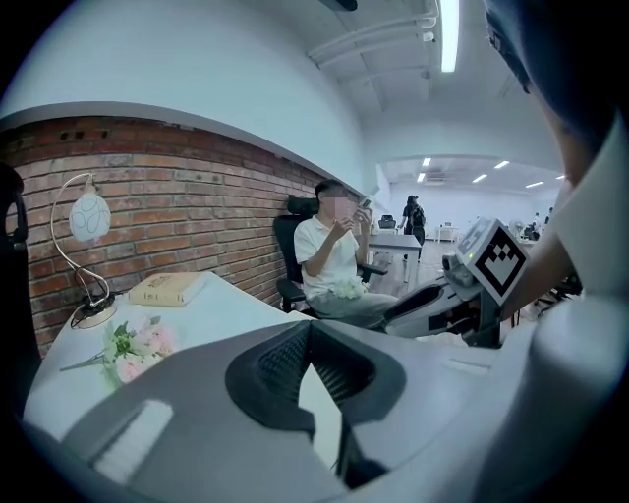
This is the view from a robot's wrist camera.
**So which is further, the spot at 365,132 or the spot at 288,307?**
the spot at 365,132

**Find the depth of the red brick wall at 196,206.**
about 22.3 inches

**Estimate depth: the spot at 251,270.**
about 33.4 inches

**what depth is the spot at 174,210 at**
about 19.2 inches

**The spot at 382,218 — depth?**
about 158.3 inches

**From where this photo was taken, how far away is the spot at 225,269?**
about 28.1 inches

